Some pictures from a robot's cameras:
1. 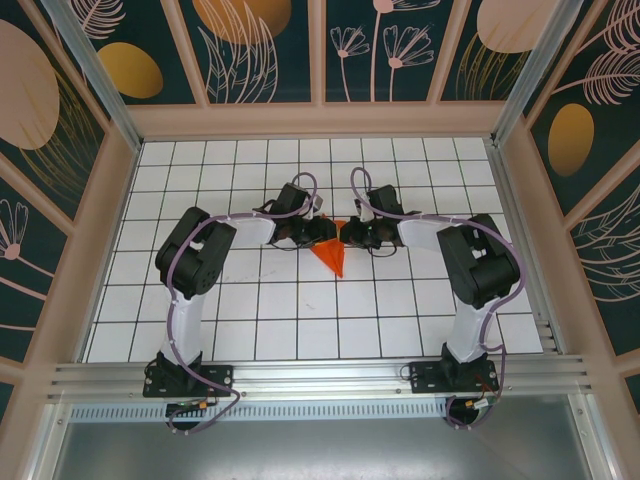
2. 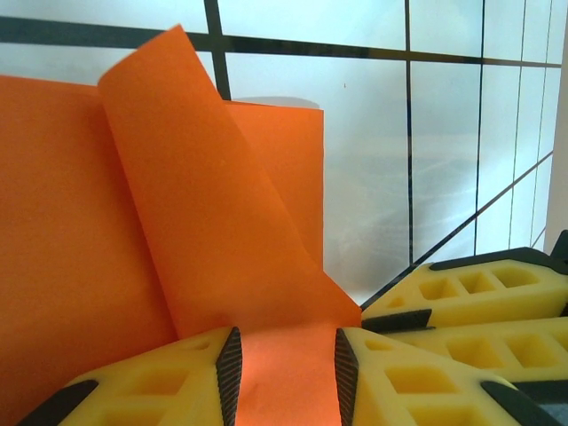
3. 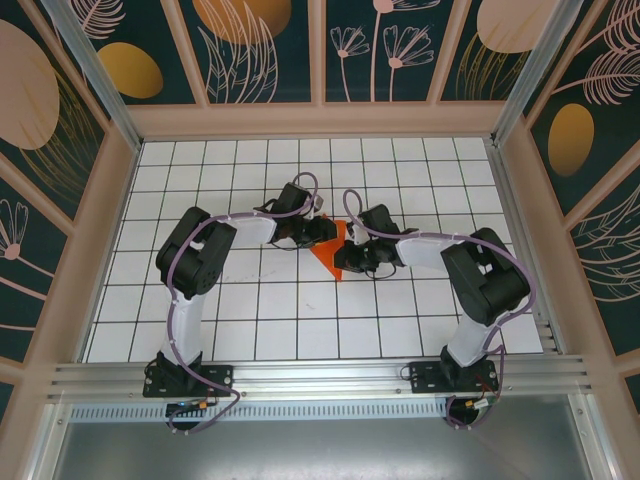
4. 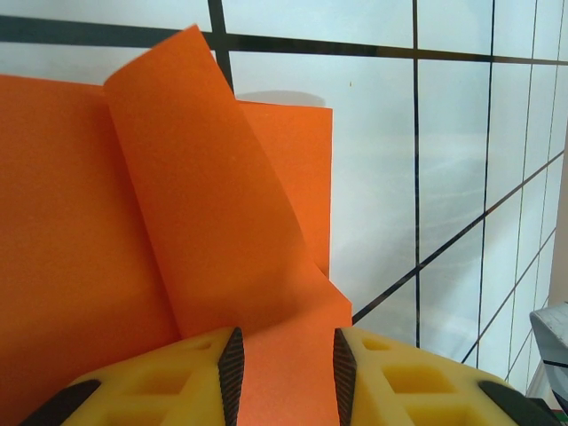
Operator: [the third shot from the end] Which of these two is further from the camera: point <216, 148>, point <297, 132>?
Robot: The more distant is point <297, 132>.
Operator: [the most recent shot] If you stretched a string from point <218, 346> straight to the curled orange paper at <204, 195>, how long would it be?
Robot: About 3 centimetres, straight-line.
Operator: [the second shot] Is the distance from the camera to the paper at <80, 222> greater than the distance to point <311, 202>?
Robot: Nope.
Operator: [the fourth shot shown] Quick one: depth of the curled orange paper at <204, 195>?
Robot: Somewhere near 8 centimetres.
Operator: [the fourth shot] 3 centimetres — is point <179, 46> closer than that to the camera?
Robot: Nope.
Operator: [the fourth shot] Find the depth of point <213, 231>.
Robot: Close to 8 centimetres.
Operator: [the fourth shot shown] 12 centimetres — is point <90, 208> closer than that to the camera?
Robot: Yep.
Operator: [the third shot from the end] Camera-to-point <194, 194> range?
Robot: Depth: 8 centimetres.
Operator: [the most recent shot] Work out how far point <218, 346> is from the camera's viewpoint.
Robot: I'd estimate 8 centimetres.
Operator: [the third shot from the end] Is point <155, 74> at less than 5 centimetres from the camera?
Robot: Nope.
